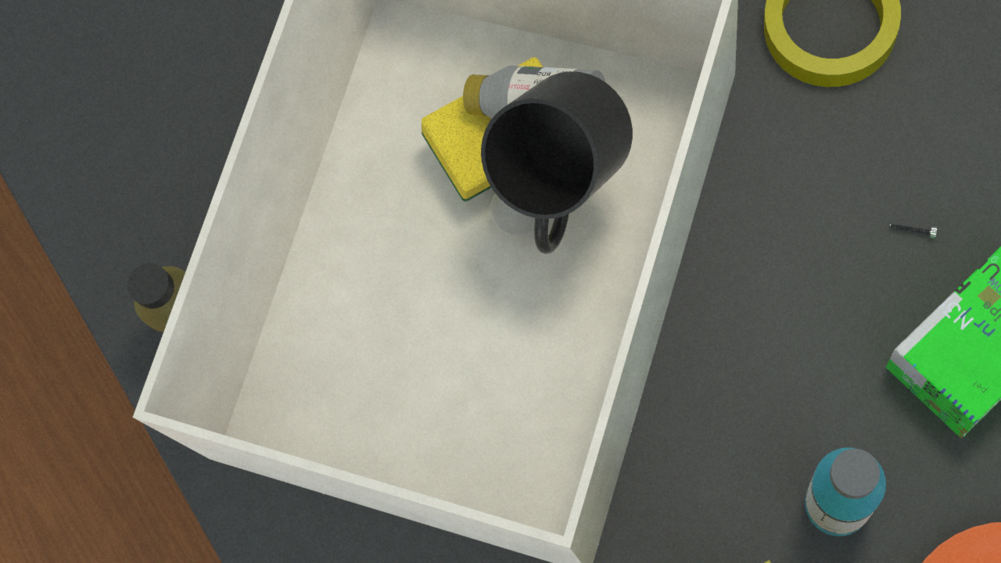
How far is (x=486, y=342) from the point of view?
1.20 m

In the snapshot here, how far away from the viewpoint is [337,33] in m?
1.22

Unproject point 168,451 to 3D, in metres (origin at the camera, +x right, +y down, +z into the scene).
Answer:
(-0.253, 0.129, 1.213)

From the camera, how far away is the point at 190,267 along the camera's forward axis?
1068mm

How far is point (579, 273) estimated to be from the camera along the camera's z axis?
3.961ft

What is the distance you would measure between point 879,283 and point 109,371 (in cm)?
106.2

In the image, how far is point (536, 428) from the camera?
1179 mm

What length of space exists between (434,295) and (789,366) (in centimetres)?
27.2

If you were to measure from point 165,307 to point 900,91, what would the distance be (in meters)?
0.57

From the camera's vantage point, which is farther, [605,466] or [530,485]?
[530,485]

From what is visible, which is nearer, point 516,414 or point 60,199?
point 516,414

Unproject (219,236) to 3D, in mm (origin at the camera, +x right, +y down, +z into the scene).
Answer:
(-193, -31, 1093)

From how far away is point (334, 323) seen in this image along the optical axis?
1221 millimetres

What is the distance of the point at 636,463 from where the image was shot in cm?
116.6

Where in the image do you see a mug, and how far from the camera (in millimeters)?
(556, 149), 1139 millimeters

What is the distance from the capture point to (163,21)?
1.31m

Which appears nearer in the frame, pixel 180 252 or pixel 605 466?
pixel 605 466

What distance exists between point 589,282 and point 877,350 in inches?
8.59
